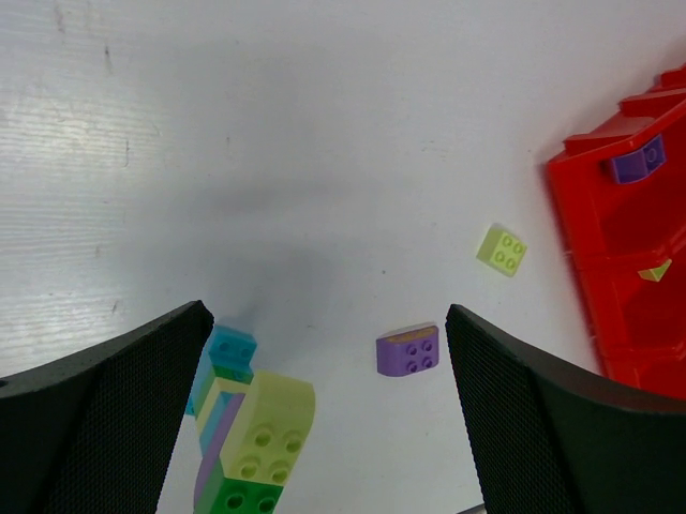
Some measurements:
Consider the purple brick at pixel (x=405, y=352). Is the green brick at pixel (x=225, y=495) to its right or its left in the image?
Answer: left
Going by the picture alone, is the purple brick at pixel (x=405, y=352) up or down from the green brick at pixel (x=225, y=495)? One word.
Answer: up
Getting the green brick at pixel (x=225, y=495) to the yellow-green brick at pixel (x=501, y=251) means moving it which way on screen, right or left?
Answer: right
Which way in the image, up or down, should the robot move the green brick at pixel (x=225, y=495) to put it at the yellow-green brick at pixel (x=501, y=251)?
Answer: up
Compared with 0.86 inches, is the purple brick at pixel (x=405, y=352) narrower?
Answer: No.
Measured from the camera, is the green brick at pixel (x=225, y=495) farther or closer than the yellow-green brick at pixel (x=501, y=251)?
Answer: closer
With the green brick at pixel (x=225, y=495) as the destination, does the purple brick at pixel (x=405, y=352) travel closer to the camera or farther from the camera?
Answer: closer
